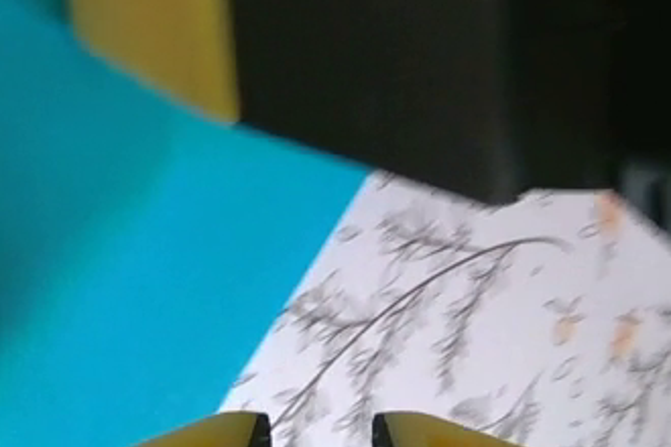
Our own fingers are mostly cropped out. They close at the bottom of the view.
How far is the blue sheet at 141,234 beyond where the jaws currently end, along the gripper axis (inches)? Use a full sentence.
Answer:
Counting only the direction the gripper points, the blue sheet at 141,234 is ahead of the jaw tips by 1.8 inches.
